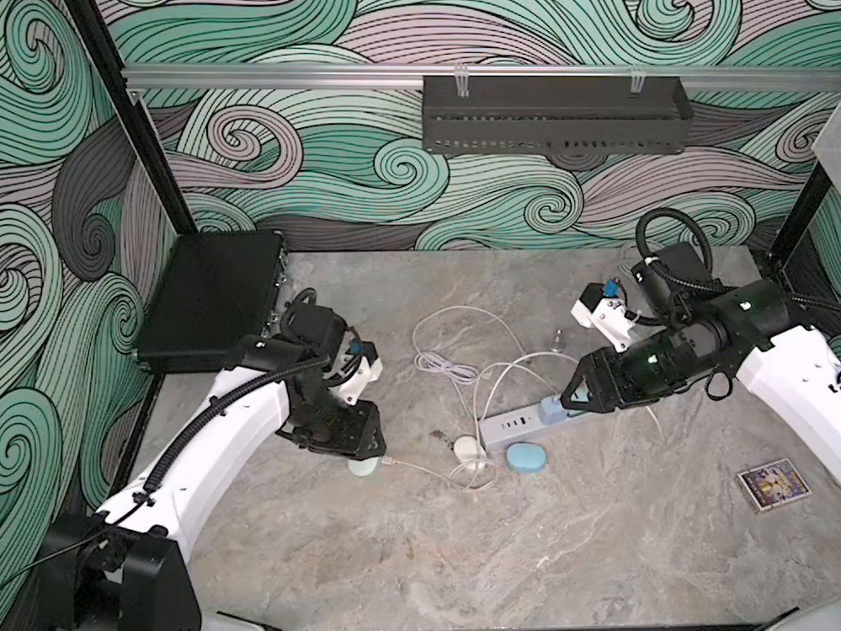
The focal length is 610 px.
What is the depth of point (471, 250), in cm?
125.8
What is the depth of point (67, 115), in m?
0.877
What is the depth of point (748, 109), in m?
1.032
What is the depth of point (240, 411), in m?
0.535
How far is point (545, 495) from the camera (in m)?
0.919
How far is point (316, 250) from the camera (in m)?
1.247
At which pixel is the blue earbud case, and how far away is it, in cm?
(524, 457), 93.6 cm
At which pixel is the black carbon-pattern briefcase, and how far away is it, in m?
(214, 299), 1.090 m
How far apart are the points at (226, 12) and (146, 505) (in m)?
0.753
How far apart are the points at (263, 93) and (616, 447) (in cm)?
81.4
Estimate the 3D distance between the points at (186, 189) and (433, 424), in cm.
65.5
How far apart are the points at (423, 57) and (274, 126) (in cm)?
29.1
